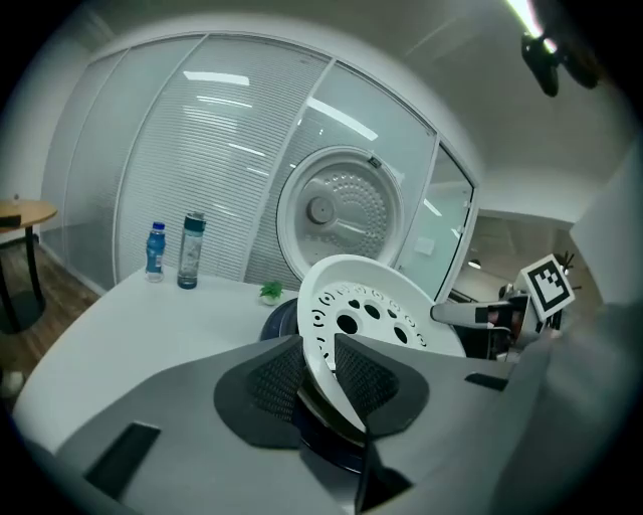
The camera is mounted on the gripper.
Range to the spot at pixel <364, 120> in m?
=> 0.823
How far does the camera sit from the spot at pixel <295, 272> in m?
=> 0.232
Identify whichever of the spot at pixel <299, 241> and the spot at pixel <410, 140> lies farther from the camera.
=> spot at pixel <410, 140>
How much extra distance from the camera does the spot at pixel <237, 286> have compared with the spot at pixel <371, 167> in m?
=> 0.337
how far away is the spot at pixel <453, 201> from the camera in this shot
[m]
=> 1.305
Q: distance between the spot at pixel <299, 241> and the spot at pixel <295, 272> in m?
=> 0.048
